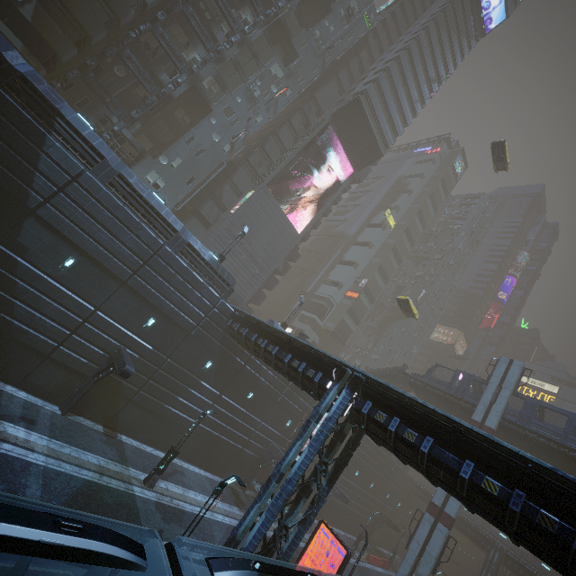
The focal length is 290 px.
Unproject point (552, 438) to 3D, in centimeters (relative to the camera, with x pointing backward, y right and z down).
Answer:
(-2633, 2415, 1378)

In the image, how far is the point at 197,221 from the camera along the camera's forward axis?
115 feet

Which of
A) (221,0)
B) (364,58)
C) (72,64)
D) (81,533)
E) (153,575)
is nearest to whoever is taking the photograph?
(81,533)

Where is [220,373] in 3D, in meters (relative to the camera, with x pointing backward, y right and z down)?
(-24.67, -5.82, 7.29)

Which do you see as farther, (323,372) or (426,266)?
(426,266)

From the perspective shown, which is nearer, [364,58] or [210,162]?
[210,162]

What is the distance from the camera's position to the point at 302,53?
37812 millimetres

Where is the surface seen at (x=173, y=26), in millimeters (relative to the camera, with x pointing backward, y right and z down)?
(-28922, -11524, -26256)

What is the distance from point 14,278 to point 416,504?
67.8m

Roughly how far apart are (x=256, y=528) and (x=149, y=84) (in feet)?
125

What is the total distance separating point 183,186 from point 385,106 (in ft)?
105

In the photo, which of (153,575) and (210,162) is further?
(210,162)

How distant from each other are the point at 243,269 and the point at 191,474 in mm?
22011

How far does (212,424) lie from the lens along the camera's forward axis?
24875 millimetres

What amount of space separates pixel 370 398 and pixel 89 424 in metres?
18.3

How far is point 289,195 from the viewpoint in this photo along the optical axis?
61.2m

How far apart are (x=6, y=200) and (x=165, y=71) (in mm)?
22355

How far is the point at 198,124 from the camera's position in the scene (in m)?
31.8

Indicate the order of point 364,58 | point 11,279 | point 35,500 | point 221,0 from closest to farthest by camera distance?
point 35,500
point 11,279
point 221,0
point 364,58

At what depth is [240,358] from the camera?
25.4 meters

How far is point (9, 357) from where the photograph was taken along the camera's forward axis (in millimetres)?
16453

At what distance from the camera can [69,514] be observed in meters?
12.1

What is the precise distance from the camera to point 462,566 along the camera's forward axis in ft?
253
